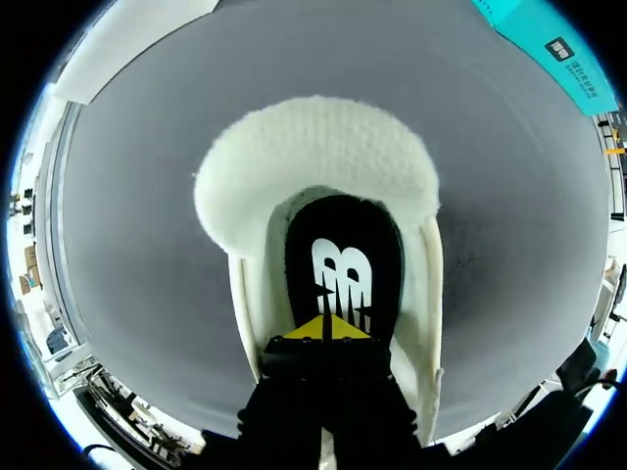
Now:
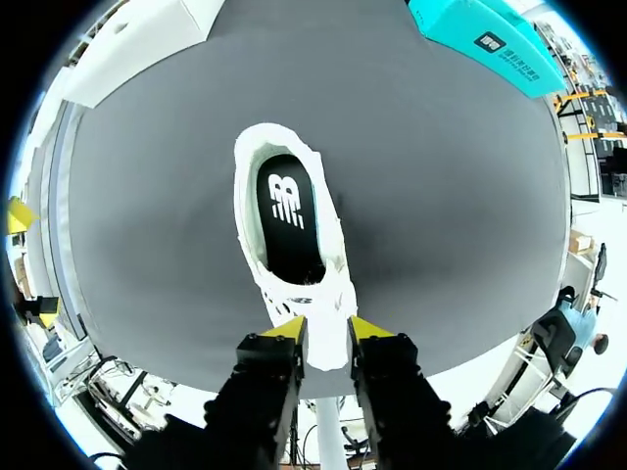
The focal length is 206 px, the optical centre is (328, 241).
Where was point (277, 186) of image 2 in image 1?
[330, 262]
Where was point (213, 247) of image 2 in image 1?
[214, 316]
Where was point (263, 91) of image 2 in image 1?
[293, 69]
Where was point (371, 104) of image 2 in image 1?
[462, 108]
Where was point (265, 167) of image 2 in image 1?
[300, 217]
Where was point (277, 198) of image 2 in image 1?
[328, 284]
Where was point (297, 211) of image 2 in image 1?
[363, 310]
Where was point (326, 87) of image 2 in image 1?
[397, 72]
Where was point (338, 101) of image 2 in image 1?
[417, 96]
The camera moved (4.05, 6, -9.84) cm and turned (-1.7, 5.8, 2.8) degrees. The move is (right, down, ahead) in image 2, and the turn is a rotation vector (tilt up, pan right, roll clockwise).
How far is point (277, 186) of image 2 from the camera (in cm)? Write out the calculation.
Match in image 1: (330, 262)
Lens distortion: small
With the camera's turn undone = (330, 262) rotated by (1.7, -5.8, -2.8) degrees = (310, 256)
Shift in y = 256 - 186 = 70 px
Pixels from centre = 256 - 241 = 15 px
Depth = (focal length * move down - pixels from centre * move ahead) / shift = (206 * 6 - 15 * (-9.84)) / 70 = (1236 - (-147.6)) / 70 = 1383.6 / 70 = 19.8 cm
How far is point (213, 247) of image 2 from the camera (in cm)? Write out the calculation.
Match in image 1: (214, 316)
Lens distortion: too large to triangulate
Depth ≈ 24.4 cm
